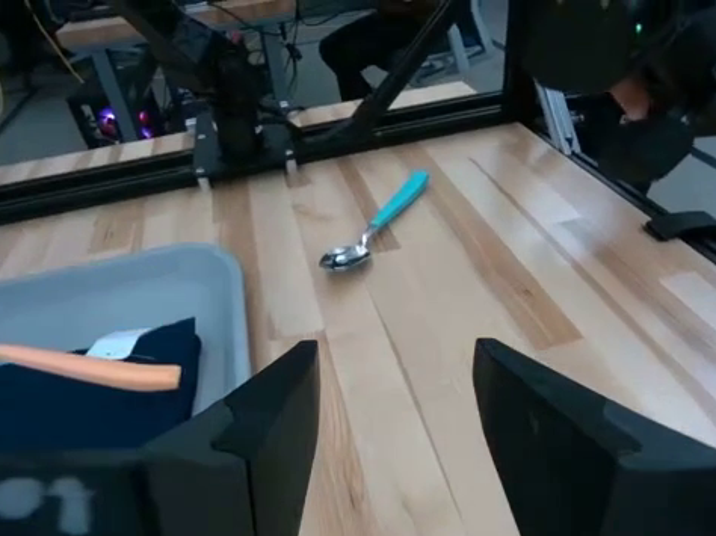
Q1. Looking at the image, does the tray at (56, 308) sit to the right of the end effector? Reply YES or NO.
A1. NO

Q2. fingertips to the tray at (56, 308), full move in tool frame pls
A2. 27.7 cm left, 11.8 cm down, 29.8 cm forward

